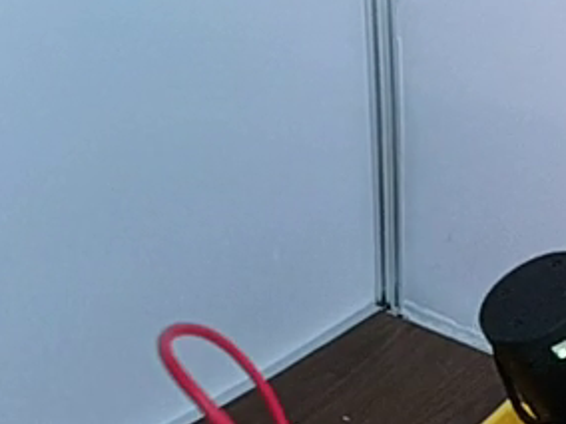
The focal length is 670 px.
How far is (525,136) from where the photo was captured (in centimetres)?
78.5

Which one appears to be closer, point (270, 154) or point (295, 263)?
point (270, 154)

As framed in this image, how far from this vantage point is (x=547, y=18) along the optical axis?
2.329 ft

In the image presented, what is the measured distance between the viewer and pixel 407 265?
1000 millimetres

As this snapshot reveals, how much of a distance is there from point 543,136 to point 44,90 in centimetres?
56.3

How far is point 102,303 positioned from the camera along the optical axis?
0.69 metres

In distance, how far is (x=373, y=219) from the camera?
0.98 metres

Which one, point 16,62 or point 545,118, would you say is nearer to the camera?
point 16,62

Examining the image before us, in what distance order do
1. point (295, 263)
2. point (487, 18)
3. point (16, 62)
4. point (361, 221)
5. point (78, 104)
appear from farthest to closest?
1. point (361, 221)
2. point (295, 263)
3. point (487, 18)
4. point (78, 104)
5. point (16, 62)

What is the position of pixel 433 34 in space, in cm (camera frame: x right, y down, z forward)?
(19.5, -22.9, 83.4)

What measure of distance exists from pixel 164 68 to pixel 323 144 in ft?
0.87

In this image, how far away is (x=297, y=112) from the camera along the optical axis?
2.710ft

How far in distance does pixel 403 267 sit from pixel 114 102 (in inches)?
21.10

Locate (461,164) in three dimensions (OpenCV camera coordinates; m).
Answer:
(0.237, -0.063, 0.868)

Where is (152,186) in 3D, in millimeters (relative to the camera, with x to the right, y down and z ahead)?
(-139, -27, 707)

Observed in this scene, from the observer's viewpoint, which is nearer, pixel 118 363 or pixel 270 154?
pixel 118 363

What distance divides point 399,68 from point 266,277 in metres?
0.34

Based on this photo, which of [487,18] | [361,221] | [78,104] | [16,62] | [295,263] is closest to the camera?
[16,62]

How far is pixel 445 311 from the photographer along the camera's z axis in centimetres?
97.5

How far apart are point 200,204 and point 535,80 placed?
0.42 metres

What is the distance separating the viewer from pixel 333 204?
91.1 centimetres

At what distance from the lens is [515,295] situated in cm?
28.6
